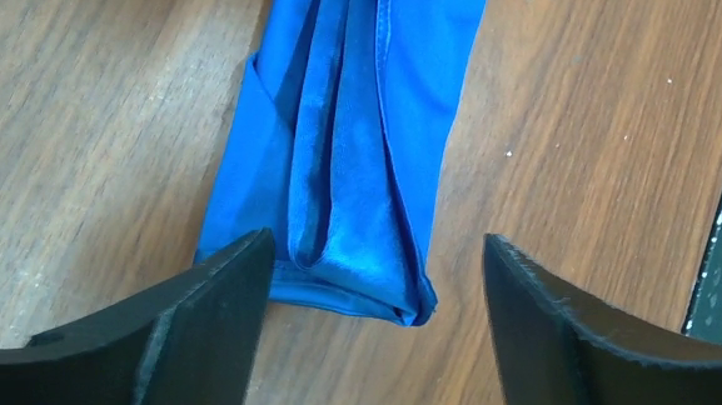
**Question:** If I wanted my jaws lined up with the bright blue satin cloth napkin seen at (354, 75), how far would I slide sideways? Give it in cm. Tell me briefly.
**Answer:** About 1.0 cm left.

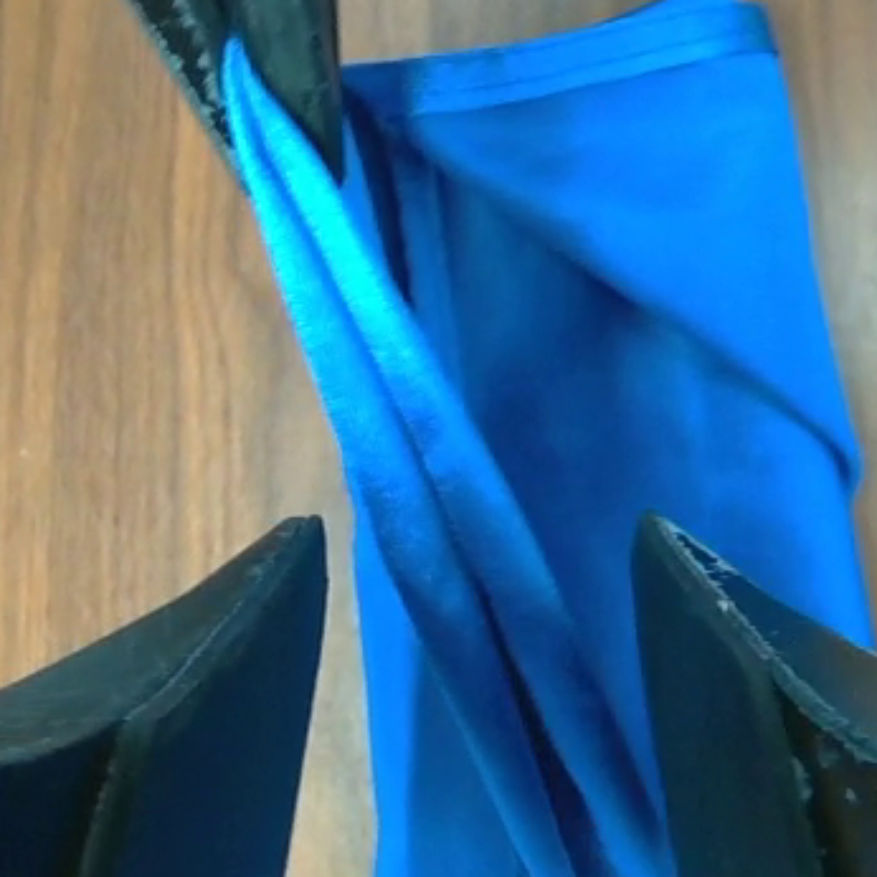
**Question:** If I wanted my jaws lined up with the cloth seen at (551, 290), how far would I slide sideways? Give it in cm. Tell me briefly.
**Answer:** About 1.3 cm right.

